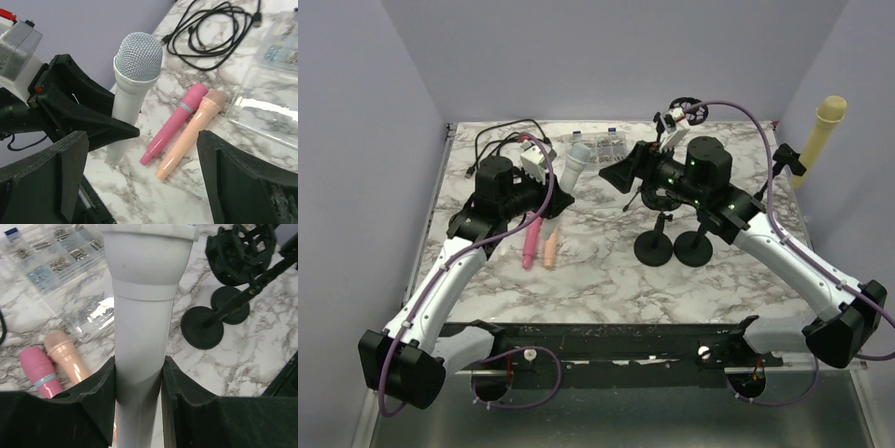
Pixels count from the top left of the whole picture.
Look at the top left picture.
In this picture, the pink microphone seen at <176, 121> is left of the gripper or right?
Right.

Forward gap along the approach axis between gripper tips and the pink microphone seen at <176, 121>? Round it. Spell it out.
Twenty-three centimetres.

